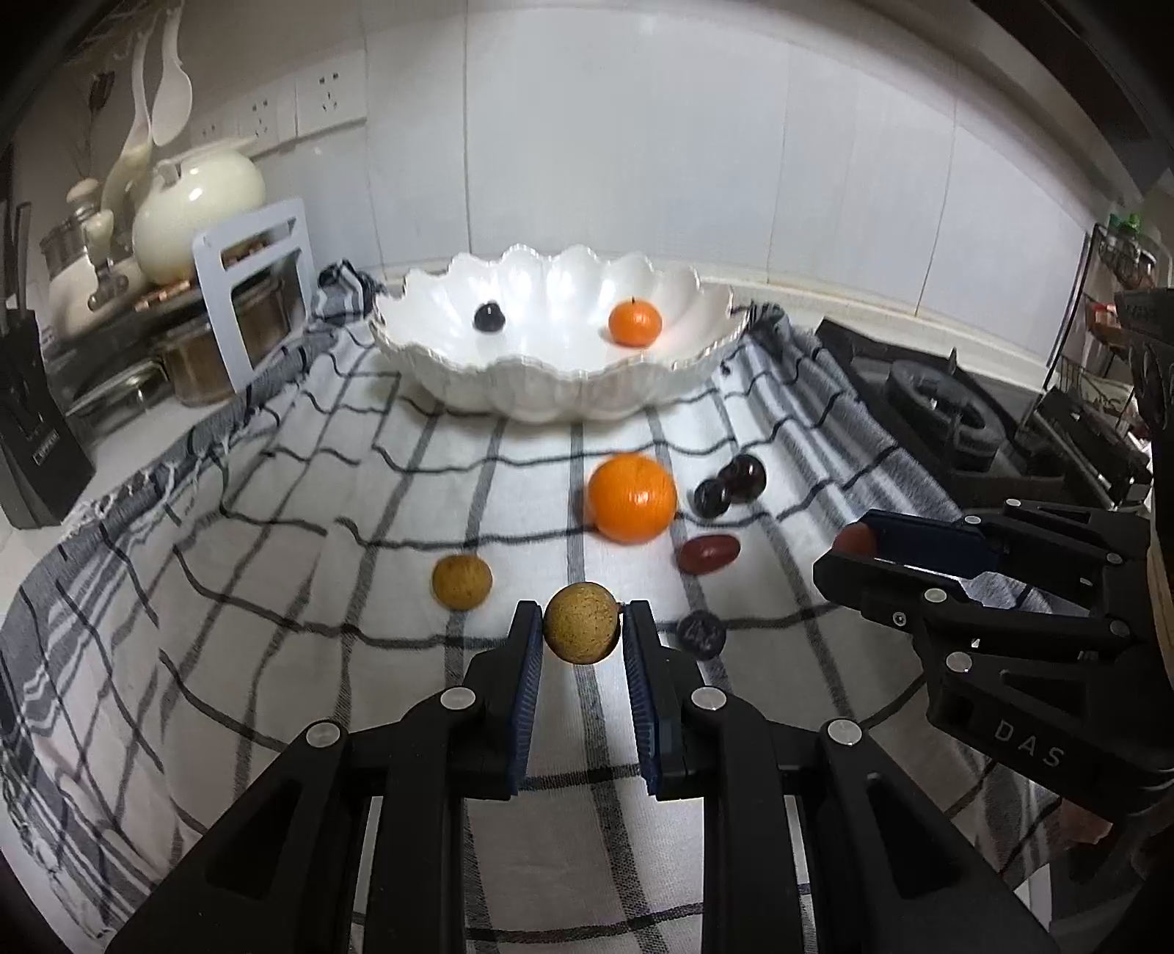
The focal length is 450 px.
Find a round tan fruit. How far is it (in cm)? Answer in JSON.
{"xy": [582, 621], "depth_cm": 11.2}
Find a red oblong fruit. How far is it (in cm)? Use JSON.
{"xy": [707, 555], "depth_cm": 20.7}
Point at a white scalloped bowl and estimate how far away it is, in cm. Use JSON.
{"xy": [515, 380], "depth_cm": 22.8}
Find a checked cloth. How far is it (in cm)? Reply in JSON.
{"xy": [295, 588], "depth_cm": 19.5}
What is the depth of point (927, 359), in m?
0.334
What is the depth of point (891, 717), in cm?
15.0
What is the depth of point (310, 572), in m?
0.203
